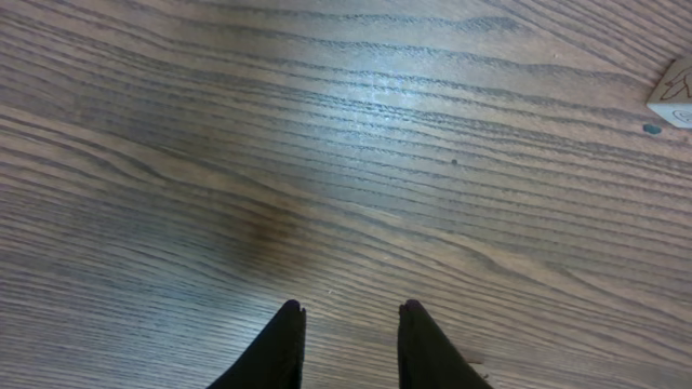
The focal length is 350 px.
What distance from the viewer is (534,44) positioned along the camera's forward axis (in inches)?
7.40

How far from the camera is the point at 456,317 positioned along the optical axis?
22.6 centimetres

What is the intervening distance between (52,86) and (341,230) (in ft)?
0.501

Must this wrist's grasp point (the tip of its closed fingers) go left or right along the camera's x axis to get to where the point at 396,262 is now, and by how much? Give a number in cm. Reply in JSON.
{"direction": "right", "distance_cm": 3.0}

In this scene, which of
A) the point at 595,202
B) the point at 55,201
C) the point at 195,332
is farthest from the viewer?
the point at 595,202

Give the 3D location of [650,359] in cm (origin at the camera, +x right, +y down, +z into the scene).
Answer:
(23.1, 12.5, 26.5)

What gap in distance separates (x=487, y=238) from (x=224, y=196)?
155mm

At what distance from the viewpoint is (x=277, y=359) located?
0.210 feet

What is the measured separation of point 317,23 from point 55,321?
8.15 inches

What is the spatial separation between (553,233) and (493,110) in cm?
9.1

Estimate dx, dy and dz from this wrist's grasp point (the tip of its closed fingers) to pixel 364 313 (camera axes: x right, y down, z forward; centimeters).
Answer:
(1.1, 3.9, 11.9)

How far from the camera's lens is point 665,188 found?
22.6 cm

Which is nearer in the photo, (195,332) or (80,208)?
(80,208)

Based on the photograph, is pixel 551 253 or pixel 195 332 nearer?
pixel 195 332

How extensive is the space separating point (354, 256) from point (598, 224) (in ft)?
0.528

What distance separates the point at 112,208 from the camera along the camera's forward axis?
6.89 inches

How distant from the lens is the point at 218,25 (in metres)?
0.162

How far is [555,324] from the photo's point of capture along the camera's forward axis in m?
0.241

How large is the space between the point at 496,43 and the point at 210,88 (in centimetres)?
14.9

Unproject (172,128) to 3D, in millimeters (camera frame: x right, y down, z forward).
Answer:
(-85, -33, 170)

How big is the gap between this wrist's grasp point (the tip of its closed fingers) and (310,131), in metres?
0.110

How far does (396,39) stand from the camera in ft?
0.578

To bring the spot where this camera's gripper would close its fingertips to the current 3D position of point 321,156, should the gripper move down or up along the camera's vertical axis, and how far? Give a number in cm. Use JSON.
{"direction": "up", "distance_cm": 5.4}

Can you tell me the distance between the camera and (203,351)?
0.669 feet

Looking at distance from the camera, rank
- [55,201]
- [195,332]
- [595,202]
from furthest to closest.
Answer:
[595,202] > [195,332] > [55,201]

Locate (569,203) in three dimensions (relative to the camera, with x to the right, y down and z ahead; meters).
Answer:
(0.138, 0.005, 0.217)
